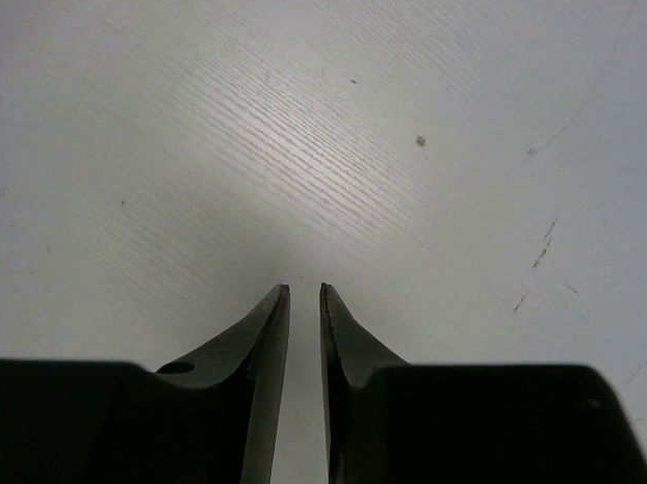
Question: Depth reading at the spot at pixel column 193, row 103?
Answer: About 24.5 cm.

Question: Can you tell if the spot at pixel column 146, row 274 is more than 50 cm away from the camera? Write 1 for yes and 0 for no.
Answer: 0

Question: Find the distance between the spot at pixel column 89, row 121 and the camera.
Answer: About 24.1 cm.

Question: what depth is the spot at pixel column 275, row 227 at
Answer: About 25.5 cm.

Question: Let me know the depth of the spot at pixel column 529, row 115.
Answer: About 26.3 cm.

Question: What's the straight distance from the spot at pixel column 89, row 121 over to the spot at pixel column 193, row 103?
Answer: About 6.2 cm.

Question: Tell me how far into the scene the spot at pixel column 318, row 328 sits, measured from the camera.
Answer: About 26.3 cm.

